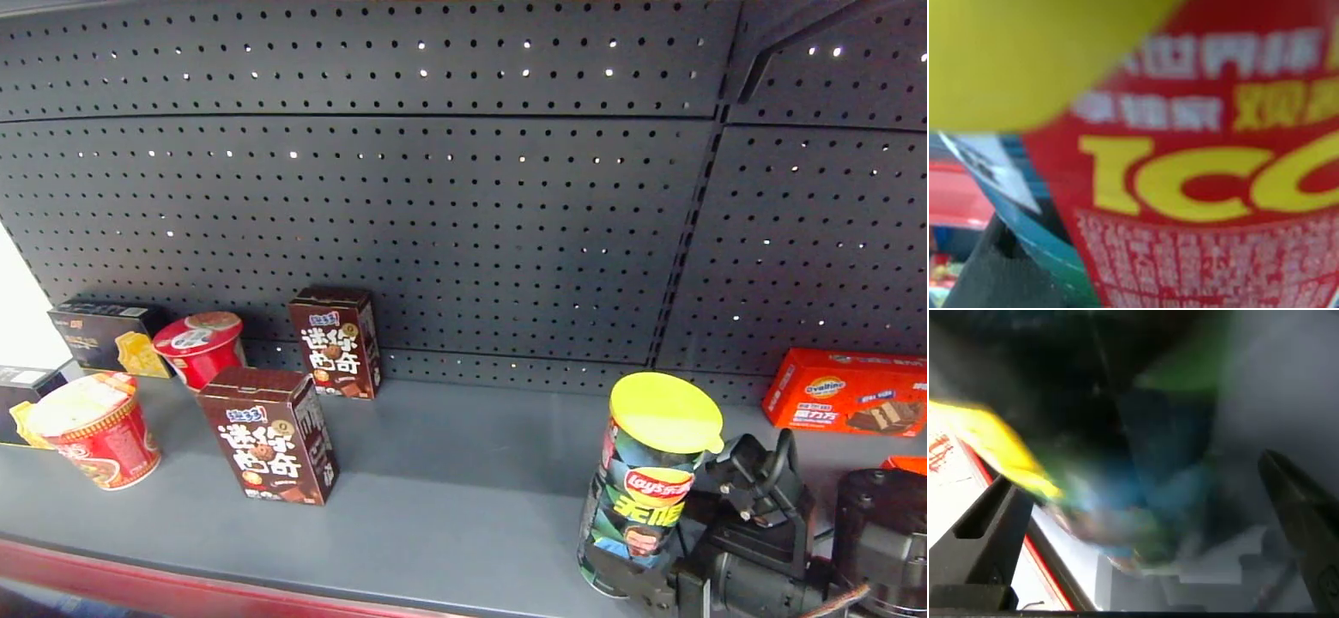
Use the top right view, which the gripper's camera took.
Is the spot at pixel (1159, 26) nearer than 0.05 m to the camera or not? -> yes
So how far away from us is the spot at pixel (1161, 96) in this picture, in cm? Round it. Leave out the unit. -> 4
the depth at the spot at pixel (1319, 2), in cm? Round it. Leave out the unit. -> 3
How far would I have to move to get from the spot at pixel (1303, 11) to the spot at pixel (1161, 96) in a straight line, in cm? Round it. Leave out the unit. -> 1
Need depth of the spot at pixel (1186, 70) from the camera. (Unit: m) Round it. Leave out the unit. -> 0.03
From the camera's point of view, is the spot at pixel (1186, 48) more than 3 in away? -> no
